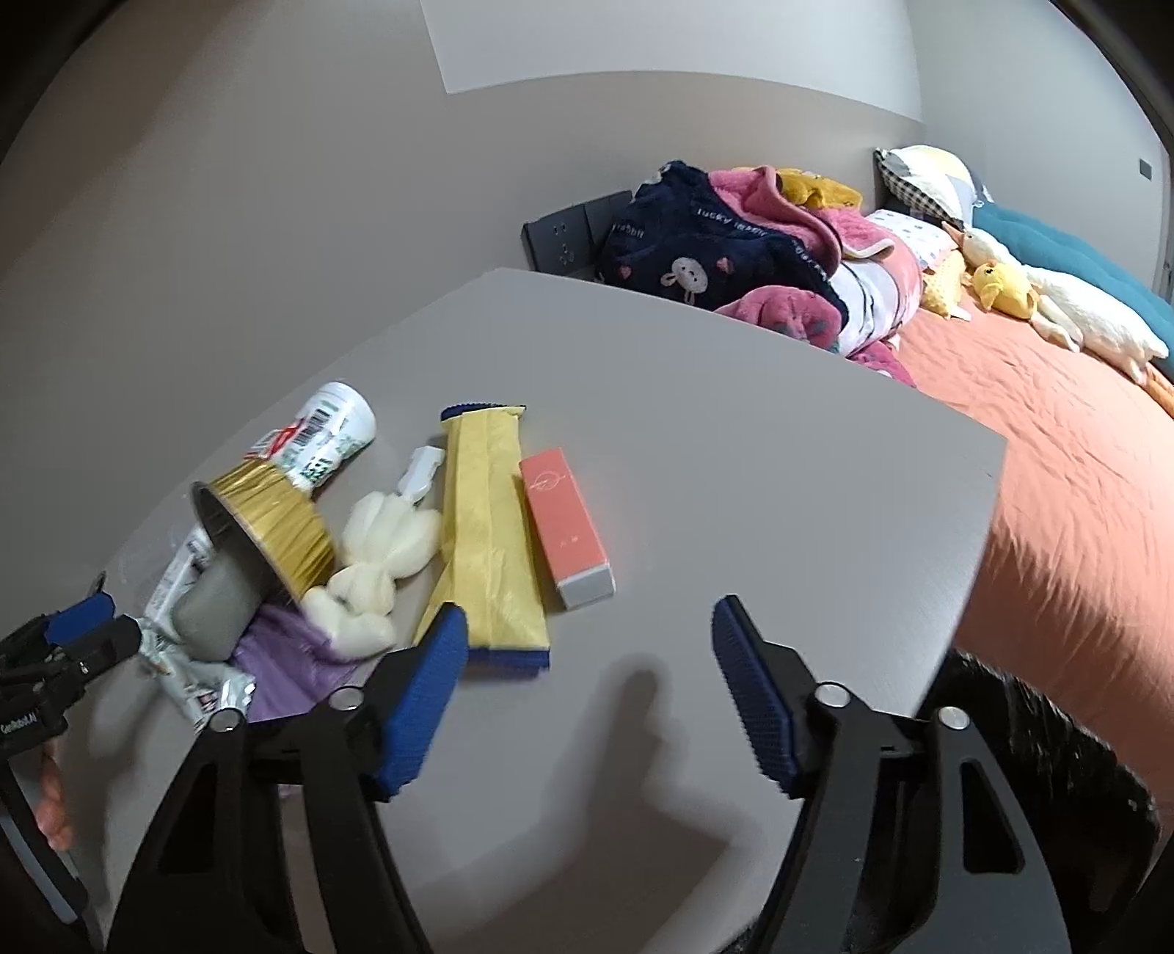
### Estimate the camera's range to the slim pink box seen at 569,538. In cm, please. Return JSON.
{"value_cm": 15.9}

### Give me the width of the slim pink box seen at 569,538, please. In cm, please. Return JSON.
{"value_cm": 2.0}

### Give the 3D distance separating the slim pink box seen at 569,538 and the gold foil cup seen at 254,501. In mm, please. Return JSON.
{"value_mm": 124}

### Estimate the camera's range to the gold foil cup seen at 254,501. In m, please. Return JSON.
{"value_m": 0.139}

